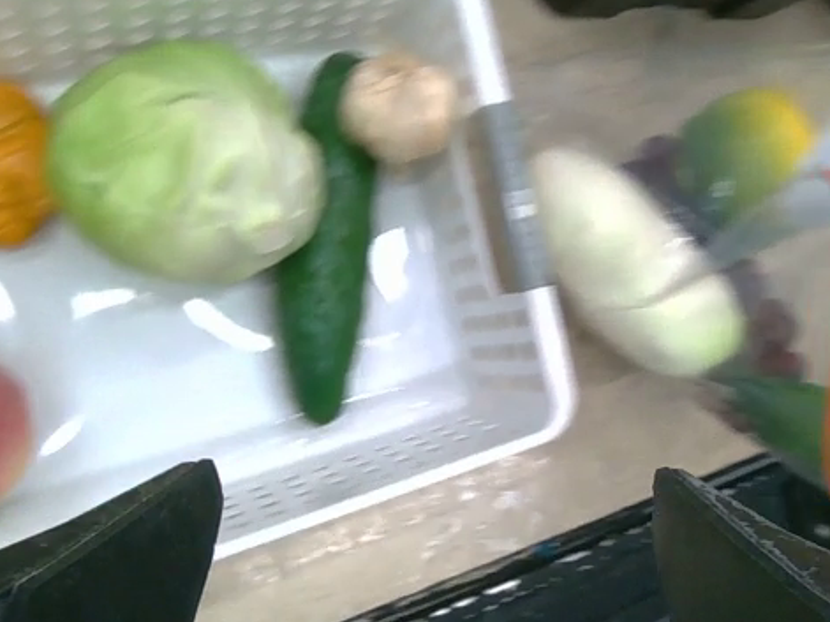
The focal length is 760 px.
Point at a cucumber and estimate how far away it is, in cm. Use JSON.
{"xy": [323, 272], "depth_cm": 33.4}
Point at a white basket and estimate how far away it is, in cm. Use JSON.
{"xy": [173, 399], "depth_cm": 34.3}
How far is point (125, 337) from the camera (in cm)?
33.4
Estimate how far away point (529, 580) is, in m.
0.416
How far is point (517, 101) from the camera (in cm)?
41.6
